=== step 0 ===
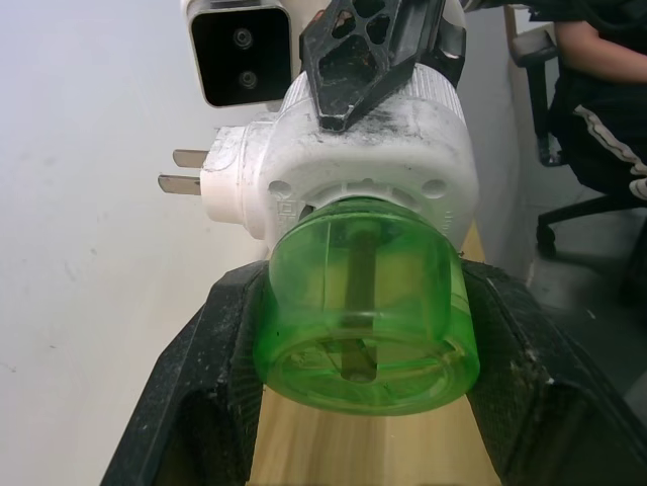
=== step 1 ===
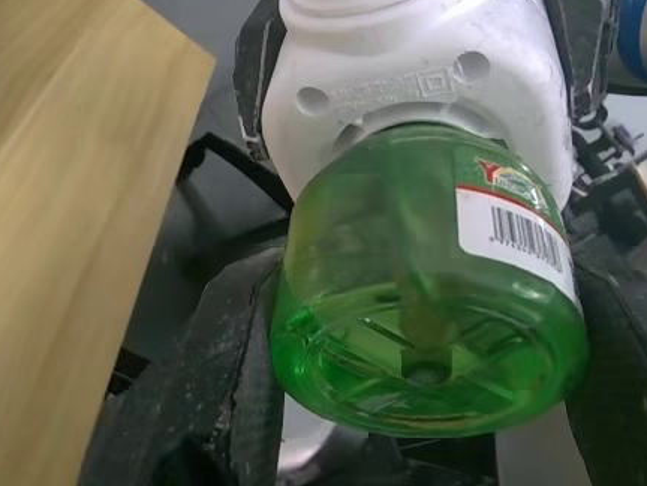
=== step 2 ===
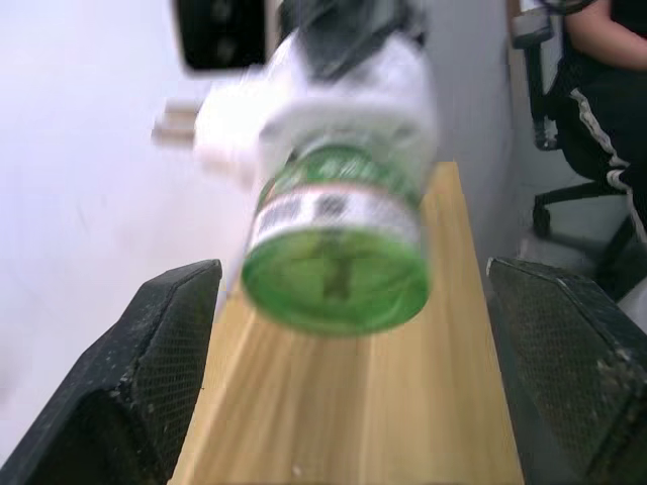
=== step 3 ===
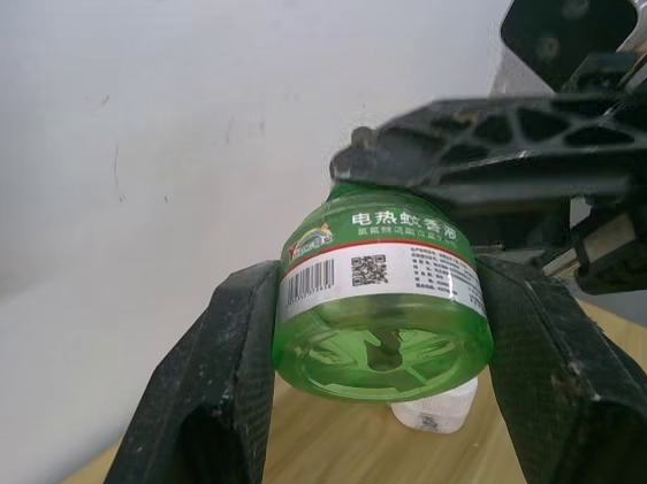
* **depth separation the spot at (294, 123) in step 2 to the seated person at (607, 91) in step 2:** 813 millimetres
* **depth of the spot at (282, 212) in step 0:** 98 millimetres
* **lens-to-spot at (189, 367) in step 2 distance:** 78 millimetres
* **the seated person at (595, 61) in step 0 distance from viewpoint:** 855 millimetres
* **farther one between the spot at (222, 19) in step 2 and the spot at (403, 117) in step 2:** the spot at (222, 19) in step 2
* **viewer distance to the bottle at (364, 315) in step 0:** 67 millimetres
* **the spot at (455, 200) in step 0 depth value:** 93 millimetres
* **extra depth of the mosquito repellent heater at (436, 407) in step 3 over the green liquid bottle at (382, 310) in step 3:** 249 millimetres
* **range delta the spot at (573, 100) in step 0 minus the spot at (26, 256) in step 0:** 606 millimetres
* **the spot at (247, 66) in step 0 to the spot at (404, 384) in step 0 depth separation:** 80 millimetres
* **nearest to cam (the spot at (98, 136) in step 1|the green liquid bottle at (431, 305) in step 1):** the green liquid bottle at (431, 305) in step 1
